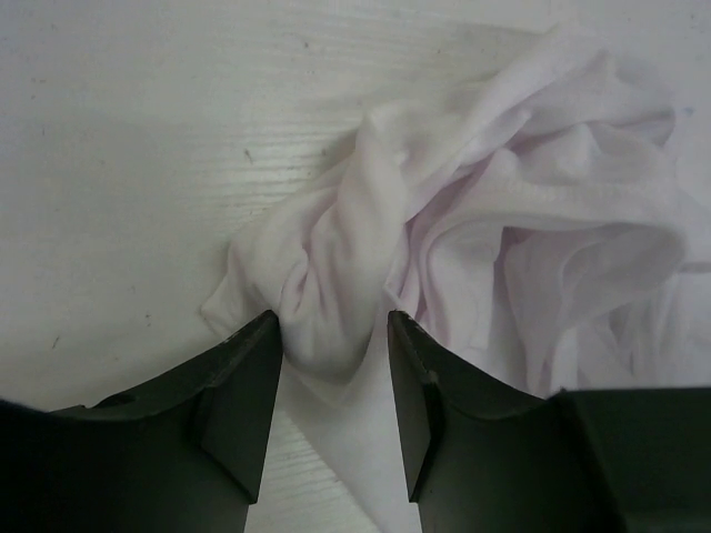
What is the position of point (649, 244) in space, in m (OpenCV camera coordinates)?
(0.101, -0.009, 0.143)

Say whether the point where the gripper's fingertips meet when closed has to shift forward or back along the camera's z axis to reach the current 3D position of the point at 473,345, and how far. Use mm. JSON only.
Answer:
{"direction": "forward", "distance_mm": 33}

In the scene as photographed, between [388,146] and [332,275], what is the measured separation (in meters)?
0.05

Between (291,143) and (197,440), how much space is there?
12.5 cm

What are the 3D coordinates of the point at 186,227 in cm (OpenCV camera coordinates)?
(-5.9, -1.7, 15.7)

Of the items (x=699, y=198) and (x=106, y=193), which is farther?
(x=699, y=198)

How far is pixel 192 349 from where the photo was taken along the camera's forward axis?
0.518 ft

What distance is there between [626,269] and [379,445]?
116 millimetres

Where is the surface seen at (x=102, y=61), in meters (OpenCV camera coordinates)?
(-0.085, -0.073, 0.148)

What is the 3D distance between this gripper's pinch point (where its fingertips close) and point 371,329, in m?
0.01

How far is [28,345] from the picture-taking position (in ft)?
0.47

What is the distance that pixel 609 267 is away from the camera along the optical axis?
6.10 inches

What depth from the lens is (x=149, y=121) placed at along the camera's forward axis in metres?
0.15

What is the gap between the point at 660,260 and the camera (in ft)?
0.47

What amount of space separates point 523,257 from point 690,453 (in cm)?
15.0

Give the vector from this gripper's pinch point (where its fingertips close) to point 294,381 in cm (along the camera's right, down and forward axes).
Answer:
(-1.6, 2.6, 2.0)

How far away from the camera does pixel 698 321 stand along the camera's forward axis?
24.2 centimetres

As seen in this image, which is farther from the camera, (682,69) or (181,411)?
(682,69)

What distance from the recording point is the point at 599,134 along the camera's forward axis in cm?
15.7

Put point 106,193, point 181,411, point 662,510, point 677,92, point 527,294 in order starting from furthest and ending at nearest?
point 677,92
point 527,294
point 106,193
point 181,411
point 662,510

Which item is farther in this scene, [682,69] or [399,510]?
[682,69]

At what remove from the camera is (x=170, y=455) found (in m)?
0.06

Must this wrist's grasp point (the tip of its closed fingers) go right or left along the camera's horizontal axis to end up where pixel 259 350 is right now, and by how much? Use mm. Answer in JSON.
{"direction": "left", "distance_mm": 19}

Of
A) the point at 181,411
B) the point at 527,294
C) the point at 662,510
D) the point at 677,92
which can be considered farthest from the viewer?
the point at 677,92

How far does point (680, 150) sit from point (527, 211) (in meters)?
0.16

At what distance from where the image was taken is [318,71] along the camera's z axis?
17.2 centimetres

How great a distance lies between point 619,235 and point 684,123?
0.15m
